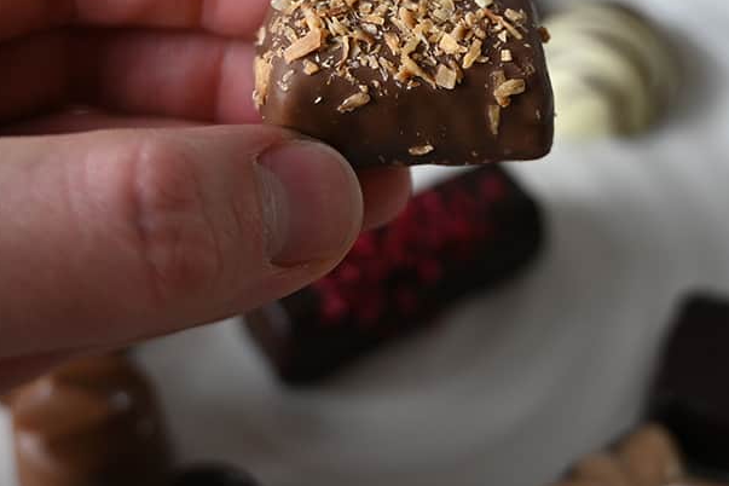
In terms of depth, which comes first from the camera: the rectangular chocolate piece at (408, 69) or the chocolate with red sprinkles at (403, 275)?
Looks like the rectangular chocolate piece.
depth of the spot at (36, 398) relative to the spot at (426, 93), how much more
I'd say 0.038 meters.
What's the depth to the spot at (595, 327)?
Approximately 0.251 meters.
